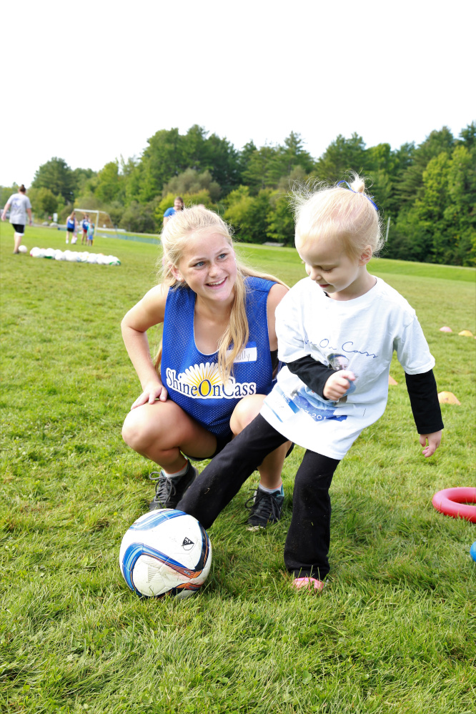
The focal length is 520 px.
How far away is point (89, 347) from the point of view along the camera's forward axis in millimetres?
6176

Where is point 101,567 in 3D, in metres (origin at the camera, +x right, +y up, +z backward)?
(-0.61, -0.93, -2.32)

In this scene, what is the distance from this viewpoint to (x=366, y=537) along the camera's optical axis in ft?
8.82

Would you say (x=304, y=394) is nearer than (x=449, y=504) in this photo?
Yes

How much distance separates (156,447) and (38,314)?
552cm

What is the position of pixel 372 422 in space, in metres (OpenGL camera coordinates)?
(0.58, -0.28, -2.25)

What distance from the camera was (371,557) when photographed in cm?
249

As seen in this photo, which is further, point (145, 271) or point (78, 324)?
point (145, 271)

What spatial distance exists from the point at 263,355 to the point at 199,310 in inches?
16.6

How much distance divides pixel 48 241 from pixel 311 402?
87.2ft

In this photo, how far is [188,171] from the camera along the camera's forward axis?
79.0 m

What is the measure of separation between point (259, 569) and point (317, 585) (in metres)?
0.28

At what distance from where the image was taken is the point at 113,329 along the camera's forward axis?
7.24m

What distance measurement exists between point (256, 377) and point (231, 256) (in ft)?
2.08

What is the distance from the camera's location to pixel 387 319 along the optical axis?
7.11 ft

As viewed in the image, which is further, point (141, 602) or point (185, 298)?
point (185, 298)

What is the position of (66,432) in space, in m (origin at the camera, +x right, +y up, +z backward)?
(-1.24, -0.54, -3.75)

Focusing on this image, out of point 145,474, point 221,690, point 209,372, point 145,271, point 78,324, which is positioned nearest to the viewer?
point 221,690

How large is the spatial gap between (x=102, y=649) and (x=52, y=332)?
17.5 ft

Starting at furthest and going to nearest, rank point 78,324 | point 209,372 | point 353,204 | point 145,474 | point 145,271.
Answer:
1. point 145,271
2. point 78,324
3. point 145,474
4. point 209,372
5. point 353,204

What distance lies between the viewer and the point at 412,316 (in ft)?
7.14

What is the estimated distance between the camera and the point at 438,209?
60969 mm

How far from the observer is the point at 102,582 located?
2.19 meters
